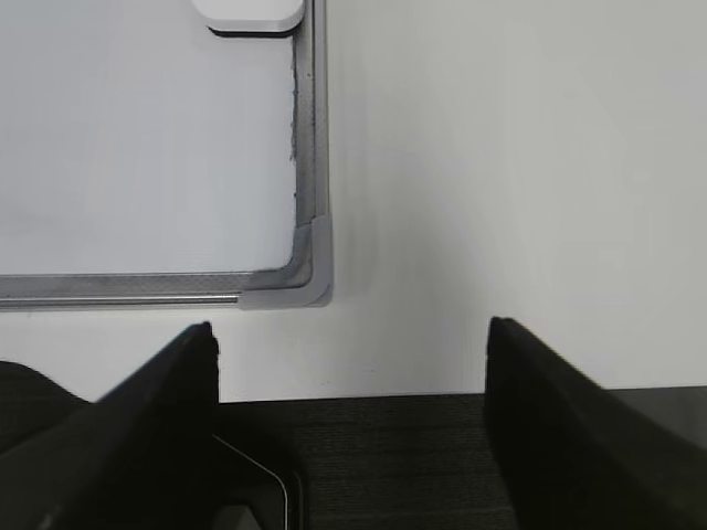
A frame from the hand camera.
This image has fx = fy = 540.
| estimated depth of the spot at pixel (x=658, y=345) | 29.4 cm. |
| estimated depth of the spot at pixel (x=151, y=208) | 29.5 cm. |
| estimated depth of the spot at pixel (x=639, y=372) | 29.0 cm. |
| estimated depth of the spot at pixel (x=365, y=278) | 29.7 cm. |
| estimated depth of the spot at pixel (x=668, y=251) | 30.5 cm. |
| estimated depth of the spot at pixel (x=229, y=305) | 28.4 cm. |
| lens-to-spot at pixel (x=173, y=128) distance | 30.6 cm. |
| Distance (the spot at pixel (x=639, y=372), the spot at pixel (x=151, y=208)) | 27.5 cm. |
